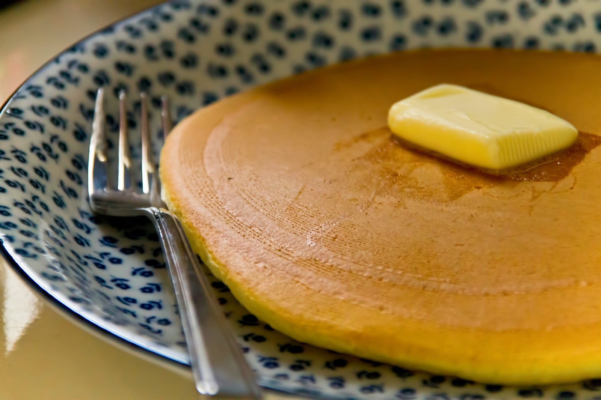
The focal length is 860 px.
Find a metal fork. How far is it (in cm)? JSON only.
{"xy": [177, 251], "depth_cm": 24.6}
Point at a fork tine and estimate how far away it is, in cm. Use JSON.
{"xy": [97, 149], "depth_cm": 30.1}
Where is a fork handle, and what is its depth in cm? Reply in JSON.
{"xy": [204, 319], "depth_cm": 21.8}
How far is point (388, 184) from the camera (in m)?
0.272
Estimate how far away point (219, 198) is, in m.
0.271
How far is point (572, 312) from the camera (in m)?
0.224
